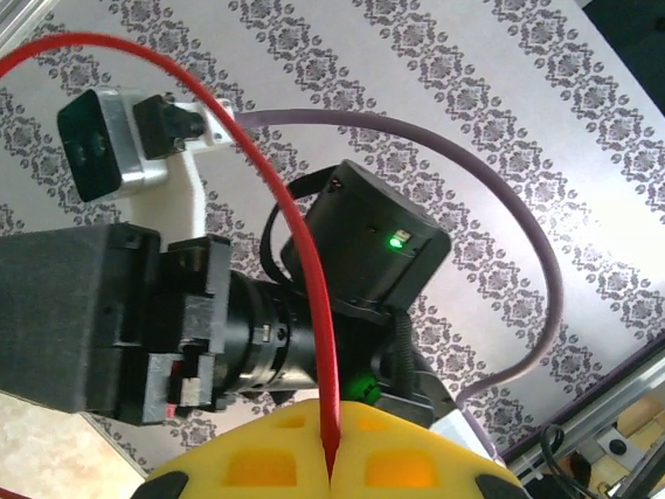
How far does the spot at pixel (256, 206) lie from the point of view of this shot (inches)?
The camera sees the spot at pixel (256, 206) at a depth of 28 in.
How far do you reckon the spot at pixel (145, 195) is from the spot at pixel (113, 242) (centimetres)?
The real-world distance between the spot at pixel (145, 195) and the spot at pixel (113, 242) is approximately 6 cm.
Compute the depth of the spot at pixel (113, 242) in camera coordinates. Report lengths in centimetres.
The camera is separated from the spot at pixel (113, 242) by 15 cm.
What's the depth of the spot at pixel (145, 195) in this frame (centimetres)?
In camera coordinates, the spot at pixel (145, 195) has a depth of 21 cm.
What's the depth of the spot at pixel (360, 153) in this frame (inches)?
Measured from the camera, the spot at pixel (360, 153) is 27 in away.
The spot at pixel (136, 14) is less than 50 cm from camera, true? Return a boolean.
false
